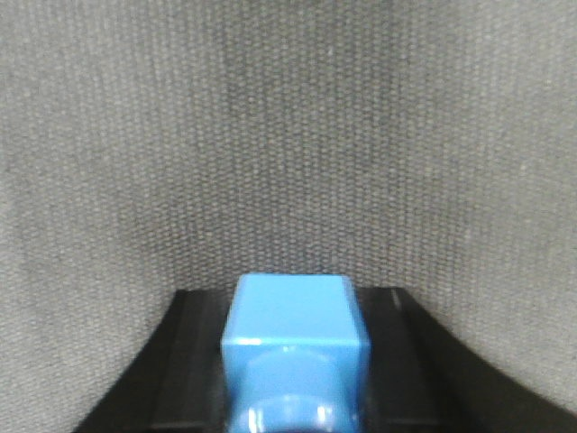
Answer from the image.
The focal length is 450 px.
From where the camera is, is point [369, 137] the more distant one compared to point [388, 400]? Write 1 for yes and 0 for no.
1
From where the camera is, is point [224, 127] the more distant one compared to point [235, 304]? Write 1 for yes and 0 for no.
1
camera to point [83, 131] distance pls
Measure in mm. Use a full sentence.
In this image, the depth of point [83, 131] is roughly 131 mm.
